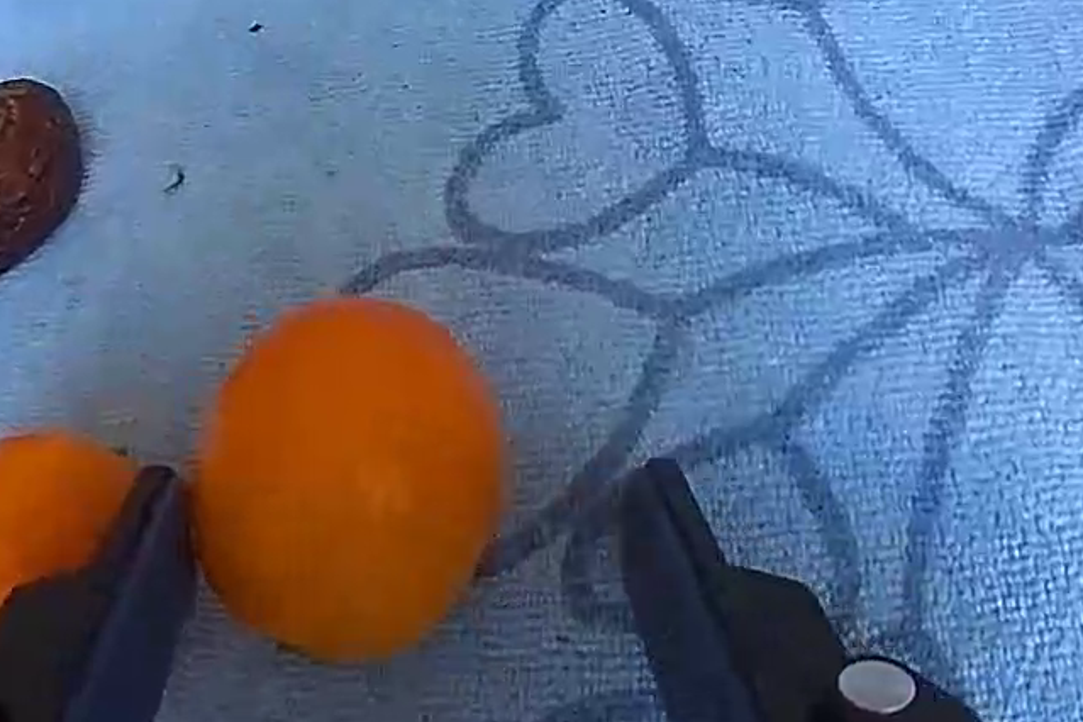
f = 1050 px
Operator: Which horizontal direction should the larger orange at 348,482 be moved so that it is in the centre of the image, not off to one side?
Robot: right
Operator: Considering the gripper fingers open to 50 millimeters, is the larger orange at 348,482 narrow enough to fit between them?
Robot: Yes
